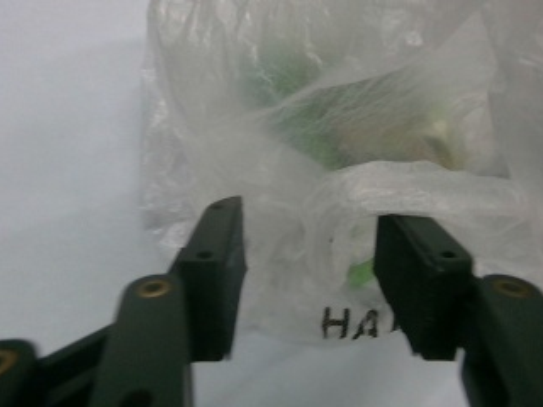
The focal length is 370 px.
### Please tell me the depth of pixel (396,217) as seen from the camera. Use inches. No need to be exact. Number only.
4

### Please tell me the depth of pixel (48,58) as seen from the camera. Use inches. No need to be exact. Number only.
8

### Please tell me the depth of pixel (33,301) as seen from the camera. Use inches. No need to be exact. Number only.
6

### Please tell me the depth of pixel (121,31) as seen from the camera. Use inches. No need to be exact. Number only.
9

### Please tell me the depth of pixel (2,228) as seen from the camera. Use inches. No need to be exact. Number only.
6

### Please tell me the depth of pixel (331,333) as seen from the camera. Use inches. No need to be exact. Number only.
7

### Camera-to-pixel (92,217) range? Use inches. No need to be exact. Number only.
7

